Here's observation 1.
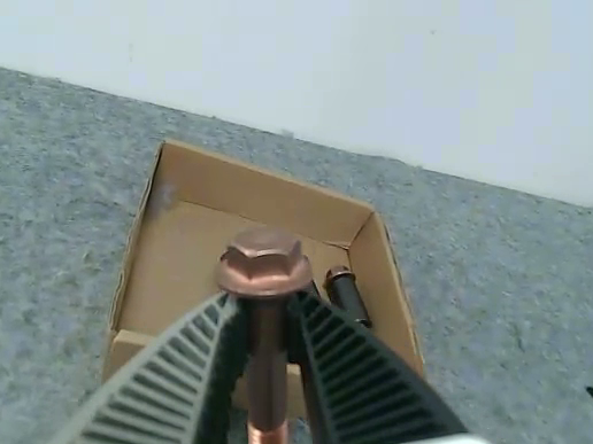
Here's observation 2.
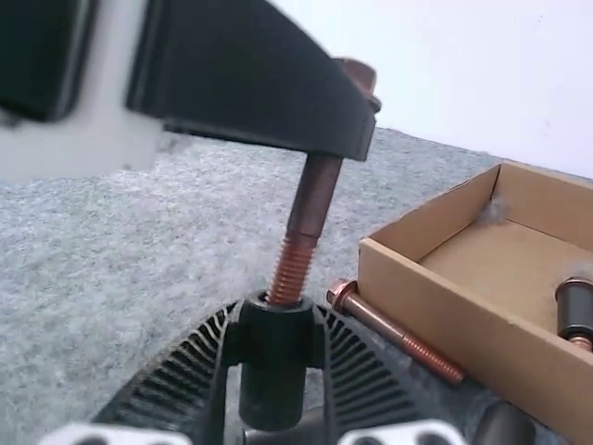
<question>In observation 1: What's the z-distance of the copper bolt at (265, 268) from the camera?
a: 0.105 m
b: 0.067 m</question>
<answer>a</answer>
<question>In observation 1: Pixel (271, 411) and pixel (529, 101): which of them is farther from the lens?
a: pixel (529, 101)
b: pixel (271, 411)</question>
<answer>a</answer>
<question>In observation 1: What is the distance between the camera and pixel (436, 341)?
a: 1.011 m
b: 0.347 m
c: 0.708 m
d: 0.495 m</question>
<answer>b</answer>
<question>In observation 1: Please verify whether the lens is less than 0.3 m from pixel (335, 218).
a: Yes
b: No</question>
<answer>b</answer>
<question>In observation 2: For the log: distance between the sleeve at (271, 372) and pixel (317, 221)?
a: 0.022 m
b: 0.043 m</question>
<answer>b</answer>
